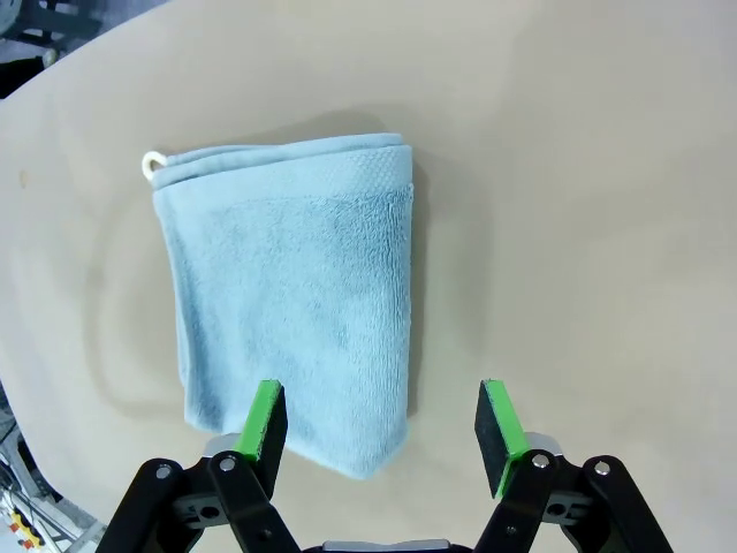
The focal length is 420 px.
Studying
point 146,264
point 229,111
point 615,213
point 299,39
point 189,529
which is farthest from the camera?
point 146,264

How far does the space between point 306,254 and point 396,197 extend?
0.191 ft

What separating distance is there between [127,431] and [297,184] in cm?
32.7

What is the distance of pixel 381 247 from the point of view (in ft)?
0.656

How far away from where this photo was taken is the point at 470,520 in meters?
0.261

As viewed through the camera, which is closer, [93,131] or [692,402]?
[692,402]

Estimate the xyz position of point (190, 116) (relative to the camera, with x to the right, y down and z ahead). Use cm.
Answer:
(-11.6, -11.0, 23.7)

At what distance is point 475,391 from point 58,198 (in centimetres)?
37.8

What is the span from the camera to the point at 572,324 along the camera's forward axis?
0.204 m

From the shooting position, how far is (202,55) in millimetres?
223

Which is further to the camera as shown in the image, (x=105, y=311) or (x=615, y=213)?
(x=105, y=311)

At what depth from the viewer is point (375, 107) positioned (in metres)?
0.204

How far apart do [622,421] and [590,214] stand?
0.409 feet

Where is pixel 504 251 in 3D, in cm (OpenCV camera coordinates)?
(6.9, -1.8, 20.6)

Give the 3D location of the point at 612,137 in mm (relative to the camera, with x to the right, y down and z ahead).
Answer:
(119, -74, 173)

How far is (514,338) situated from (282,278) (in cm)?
13.3

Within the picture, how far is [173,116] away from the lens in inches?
9.46

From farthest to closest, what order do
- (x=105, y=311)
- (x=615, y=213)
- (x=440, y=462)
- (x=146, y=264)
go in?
(x=105, y=311)
(x=146, y=264)
(x=440, y=462)
(x=615, y=213)

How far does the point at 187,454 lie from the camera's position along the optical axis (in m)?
0.332

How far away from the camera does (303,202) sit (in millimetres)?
207

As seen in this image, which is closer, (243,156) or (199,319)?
(243,156)

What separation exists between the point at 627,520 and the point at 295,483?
276 millimetres

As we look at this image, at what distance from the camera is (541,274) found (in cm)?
20.3
